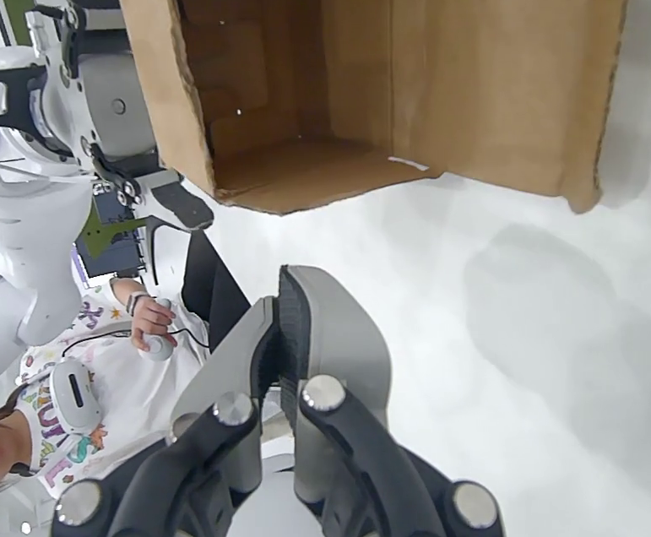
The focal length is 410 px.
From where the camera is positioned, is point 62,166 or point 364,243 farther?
point 62,166

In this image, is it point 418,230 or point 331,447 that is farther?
point 418,230

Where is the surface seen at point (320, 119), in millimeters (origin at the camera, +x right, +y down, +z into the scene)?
(-3, -74, 202)

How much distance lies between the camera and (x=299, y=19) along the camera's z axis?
185mm

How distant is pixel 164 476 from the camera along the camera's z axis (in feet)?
0.22

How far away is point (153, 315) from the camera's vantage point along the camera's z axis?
79.6 centimetres

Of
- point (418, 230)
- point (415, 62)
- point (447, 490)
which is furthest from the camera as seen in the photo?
point (418, 230)

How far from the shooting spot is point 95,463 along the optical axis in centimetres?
74.6

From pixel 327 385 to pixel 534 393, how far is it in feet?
0.30

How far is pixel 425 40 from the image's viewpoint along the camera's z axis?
0.14 metres

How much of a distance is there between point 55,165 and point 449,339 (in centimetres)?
31.0

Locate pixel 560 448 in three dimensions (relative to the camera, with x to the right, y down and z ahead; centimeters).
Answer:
(8.0, 6.1, 13.5)

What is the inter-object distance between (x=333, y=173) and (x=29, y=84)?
0.771 feet

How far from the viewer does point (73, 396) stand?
75.0 centimetres

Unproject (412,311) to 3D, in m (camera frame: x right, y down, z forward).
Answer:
(0.040, 0.020, 0.189)

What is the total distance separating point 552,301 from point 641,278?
0.03 metres

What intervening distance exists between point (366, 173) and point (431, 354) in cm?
8.8

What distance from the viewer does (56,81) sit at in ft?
0.76

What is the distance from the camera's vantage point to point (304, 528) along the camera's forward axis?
1.470ft

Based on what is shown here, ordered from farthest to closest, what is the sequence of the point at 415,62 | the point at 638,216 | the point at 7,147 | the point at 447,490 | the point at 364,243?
1. the point at 7,147
2. the point at 364,243
3. the point at 415,62
4. the point at 638,216
5. the point at 447,490

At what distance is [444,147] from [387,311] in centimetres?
9.3

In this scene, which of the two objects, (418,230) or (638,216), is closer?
(638,216)

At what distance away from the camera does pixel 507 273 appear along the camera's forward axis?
0.440ft
